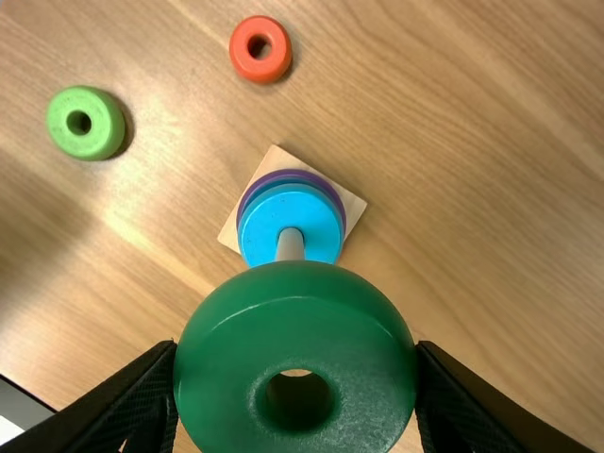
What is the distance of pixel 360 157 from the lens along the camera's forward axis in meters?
0.28

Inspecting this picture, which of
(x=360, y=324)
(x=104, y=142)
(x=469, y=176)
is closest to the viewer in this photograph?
(x=360, y=324)

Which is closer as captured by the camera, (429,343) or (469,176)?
(429,343)

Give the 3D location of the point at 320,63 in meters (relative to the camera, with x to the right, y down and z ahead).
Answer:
(0.018, -0.121, 0.269)

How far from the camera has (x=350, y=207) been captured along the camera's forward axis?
0.892 ft

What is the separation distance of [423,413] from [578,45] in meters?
0.31

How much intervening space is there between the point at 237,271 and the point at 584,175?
28.7 cm

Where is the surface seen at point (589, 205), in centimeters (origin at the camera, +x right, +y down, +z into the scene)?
(23.6, -1.8, 29.1)

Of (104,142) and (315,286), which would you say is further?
(104,142)

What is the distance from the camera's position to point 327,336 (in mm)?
79

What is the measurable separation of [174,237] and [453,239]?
22.7cm

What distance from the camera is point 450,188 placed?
0.945ft

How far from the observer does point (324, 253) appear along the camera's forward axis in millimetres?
221

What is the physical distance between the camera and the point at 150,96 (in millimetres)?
274

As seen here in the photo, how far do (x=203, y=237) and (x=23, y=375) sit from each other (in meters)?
0.21

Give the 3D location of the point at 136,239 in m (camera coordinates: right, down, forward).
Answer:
(-0.130, 0.009, 0.298)

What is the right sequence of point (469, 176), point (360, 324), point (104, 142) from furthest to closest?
point (469, 176)
point (104, 142)
point (360, 324)

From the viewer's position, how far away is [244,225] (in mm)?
211

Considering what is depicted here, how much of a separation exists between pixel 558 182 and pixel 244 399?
12.19 inches

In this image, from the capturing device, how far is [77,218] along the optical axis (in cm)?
29.4

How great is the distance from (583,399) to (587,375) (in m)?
0.03

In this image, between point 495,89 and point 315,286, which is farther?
point 495,89

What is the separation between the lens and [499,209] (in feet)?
0.96
